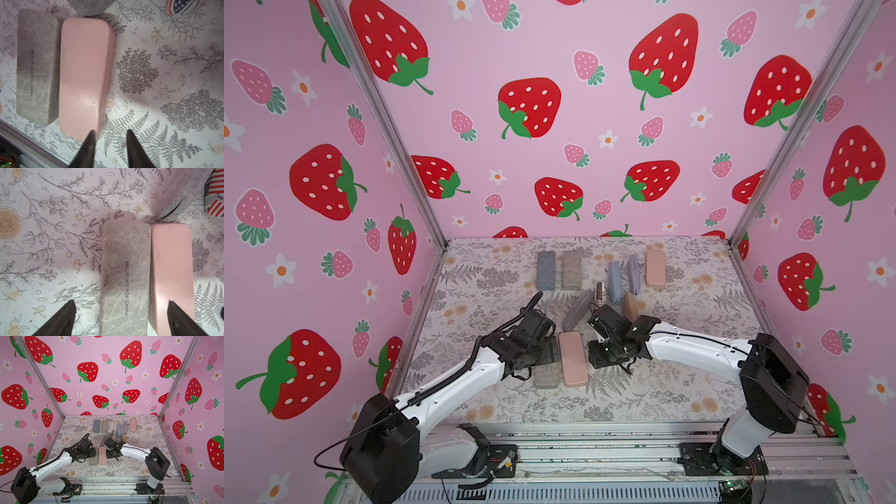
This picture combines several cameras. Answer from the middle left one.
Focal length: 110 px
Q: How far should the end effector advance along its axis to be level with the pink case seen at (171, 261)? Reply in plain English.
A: The pink case seen at (171, 261): 6.8 cm.
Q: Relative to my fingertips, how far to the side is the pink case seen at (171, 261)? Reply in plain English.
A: 7.1 cm right, roughly.
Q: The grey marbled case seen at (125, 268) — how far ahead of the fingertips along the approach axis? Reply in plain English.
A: The grey marbled case seen at (125, 268) is 5.0 cm ahead.
